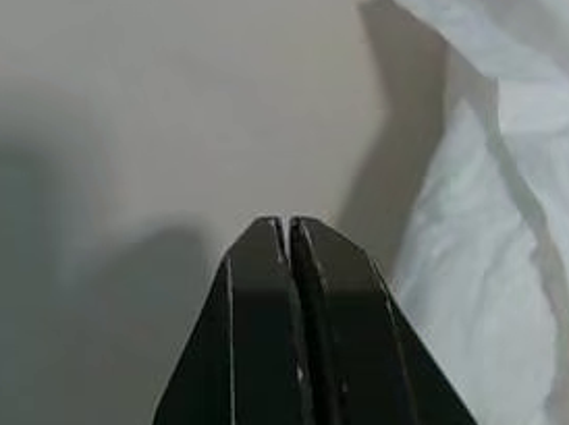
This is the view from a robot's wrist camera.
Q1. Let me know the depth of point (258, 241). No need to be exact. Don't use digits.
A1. nine centimetres

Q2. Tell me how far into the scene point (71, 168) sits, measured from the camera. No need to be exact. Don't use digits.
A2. seventeen centimetres

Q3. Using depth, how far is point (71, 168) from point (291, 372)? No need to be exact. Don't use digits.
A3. eleven centimetres

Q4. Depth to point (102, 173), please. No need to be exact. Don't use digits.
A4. seventeen centimetres

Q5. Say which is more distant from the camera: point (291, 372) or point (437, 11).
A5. point (437, 11)

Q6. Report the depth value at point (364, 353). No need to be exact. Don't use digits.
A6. eight centimetres

